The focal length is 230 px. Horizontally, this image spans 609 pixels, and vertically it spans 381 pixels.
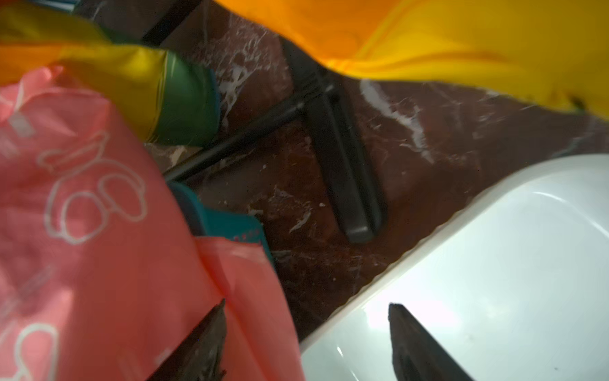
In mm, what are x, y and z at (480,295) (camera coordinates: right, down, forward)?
(131, 72, 171)

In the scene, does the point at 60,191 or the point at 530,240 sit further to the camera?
the point at 530,240

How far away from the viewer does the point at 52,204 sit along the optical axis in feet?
0.314

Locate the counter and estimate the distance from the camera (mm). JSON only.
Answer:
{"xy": [391, 155], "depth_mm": 193}

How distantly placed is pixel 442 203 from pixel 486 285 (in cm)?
6.2

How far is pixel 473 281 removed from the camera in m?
0.172

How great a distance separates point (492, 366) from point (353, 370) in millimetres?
111

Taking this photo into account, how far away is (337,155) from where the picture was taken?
6.76 inches

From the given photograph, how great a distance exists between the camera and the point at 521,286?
0.159 meters

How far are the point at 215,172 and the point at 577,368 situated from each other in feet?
1.116

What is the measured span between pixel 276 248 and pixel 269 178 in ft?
0.232

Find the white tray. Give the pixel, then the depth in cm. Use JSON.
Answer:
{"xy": [515, 267], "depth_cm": 15.9}

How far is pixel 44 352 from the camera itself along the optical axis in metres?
0.077

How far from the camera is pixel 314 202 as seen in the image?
0.744 feet

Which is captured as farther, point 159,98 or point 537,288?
point 159,98

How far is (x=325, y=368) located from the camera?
0.218 metres

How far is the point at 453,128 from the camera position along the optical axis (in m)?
0.172

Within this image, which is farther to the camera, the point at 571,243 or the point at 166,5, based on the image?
the point at 166,5

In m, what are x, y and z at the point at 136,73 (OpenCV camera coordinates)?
(-0.140, -0.091, 0.190)
